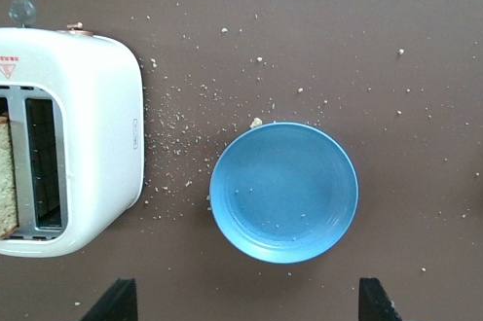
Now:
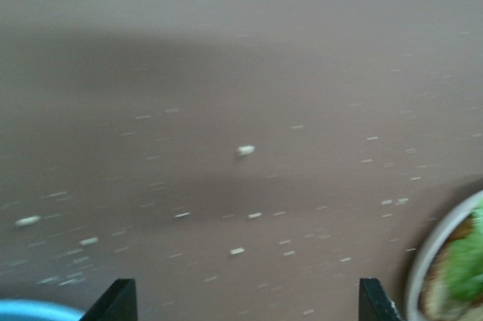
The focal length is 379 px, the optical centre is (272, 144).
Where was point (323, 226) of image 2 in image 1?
[450, 99]
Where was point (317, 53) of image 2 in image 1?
out of view
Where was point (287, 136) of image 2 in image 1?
[423, 43]
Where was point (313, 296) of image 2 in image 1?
[447, 148]
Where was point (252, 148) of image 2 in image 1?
[404, 50]
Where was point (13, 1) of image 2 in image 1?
out of view
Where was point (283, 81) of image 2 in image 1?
[419, 12]
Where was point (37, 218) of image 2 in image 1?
[303, 89]
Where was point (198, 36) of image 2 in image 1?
out of view
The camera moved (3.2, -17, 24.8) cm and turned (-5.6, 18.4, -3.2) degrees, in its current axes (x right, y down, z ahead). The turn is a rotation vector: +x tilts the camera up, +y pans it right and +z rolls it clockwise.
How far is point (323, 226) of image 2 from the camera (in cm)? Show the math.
In image 1: (450, 99)
Lens distortion: small
With the camera's turn undone = (450, 99) rotated by (5.6, -18.4, 3.2) degrees = (321, 73)
Shift in y = 73 − 226 = -153 px
Pixels from centre = 73 − 144 = -71 px
Depth = (focal length × move down − pixels from centre × move ahead) / shift = (379 × (-17) − (-71) × 24.8) / (-153) = (-6443 − (-1760.8)) / (-153) = -4682.2 / (-153) = 30.6 cm
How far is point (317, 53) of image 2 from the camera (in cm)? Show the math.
In image 1: out of view, so can't triangulate
Estimated depth ≈ 25.6 cm
